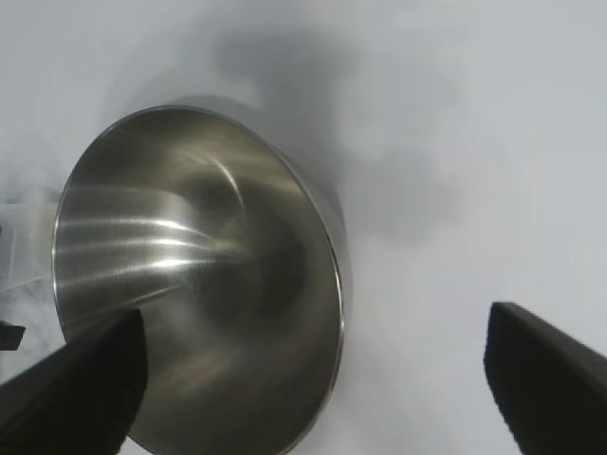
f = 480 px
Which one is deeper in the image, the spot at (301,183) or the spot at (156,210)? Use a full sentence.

Of the spot at (156,210) and the spot at (301,183), the one sitting further away is the spot at (156,210).

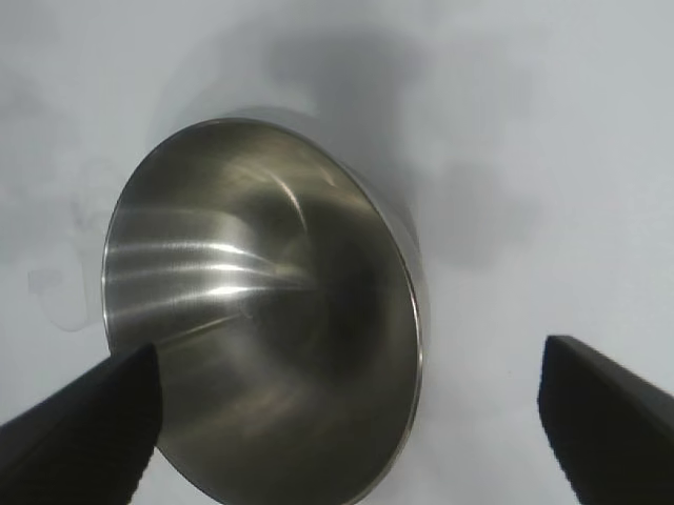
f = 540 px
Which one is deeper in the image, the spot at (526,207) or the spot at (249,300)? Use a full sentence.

Of the spot at (249,300) and the spot at (526,207), the one sitting further away is the spot at (249,300).

